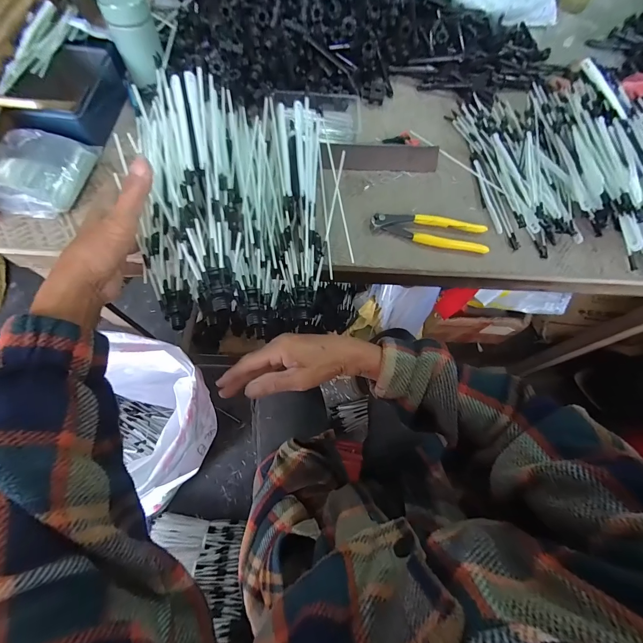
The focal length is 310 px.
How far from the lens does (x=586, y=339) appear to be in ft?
3.722

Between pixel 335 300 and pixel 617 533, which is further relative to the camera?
pixel 335 300

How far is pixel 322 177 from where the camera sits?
0.439 m

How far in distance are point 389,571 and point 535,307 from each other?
1070 mm

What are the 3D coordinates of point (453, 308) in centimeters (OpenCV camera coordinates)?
(40.7, -3.9, 96.6)

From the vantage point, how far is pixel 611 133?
0.487 m

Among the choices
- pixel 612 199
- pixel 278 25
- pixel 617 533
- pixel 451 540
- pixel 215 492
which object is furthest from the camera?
pixel 215 492

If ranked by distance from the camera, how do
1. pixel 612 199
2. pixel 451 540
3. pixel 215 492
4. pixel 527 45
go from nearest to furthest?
pixel 451 540 → pixel 612 199 → pixel 527 45 → pixel 215 492

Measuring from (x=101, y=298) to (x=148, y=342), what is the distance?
460 mm

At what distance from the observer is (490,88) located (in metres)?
0.600

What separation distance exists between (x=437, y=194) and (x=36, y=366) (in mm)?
529

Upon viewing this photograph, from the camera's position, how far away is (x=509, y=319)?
1113 mm

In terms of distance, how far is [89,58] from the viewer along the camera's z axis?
0.472m

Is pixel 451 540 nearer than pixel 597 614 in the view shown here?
No

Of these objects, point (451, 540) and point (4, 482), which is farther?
point (451, 540)

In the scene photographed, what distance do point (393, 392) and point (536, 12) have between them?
97.3cm

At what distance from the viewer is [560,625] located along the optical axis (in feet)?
0.527

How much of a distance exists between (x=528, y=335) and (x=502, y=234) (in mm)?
1054

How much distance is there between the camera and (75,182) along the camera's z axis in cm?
42.5

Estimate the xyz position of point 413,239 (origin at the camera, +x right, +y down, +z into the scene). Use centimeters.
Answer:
(13.0, -11.6, 44.3)

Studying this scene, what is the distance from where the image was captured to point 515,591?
7.62 inches

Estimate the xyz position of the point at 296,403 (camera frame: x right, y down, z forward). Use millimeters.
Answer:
(-46, 151, 575)

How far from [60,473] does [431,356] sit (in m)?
0.310
